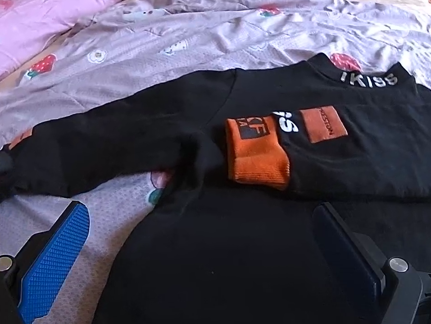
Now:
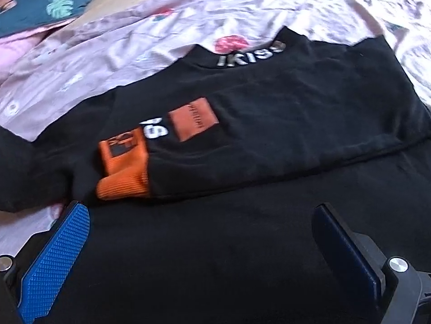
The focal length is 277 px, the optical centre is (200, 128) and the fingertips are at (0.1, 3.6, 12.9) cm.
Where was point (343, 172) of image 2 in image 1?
out of view
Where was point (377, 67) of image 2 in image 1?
out of view
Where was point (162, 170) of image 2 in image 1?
[302, 165]
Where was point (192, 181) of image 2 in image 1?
[330, 183]
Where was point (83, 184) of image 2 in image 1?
[205, 159]
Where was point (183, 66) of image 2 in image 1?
[308, 69]
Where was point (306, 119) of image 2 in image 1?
[417, 153]
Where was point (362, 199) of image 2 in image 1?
out of view
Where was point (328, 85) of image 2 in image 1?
out of view
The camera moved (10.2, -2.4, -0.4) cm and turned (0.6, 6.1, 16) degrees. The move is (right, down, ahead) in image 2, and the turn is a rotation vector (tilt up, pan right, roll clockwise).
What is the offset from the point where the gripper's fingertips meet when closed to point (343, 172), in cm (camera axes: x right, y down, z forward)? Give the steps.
In image 1: out of view, so can't triangulate
Estimated depth ≈ 20.2 cm
Right of the camera ≈ 11.7 cm
Down from the camera ≈ 3.6 cm
Offset = (right, down, depth) - fingertips = (11.7, 3.6, 20.2) - (0.1, 3.6, 12.9) = (11.6, 0.0, 7.3) cm
Is that point where the fingertips would close? no
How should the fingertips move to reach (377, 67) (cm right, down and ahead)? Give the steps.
In image 1: out of view, so can't triangulate
Estimated depth ≈ 26.4 cm
Right of the camera ≈ 20.3 cm
Down from the camera ≈ -6.9 cm
Offset = (right, down, depth) - fingertips = (20.3, -6.9, 26.4) - (0.1, 3.6, 12.9) = (20.2, -10.5, 13.5) cm
Is that point where the fingertips would close? no
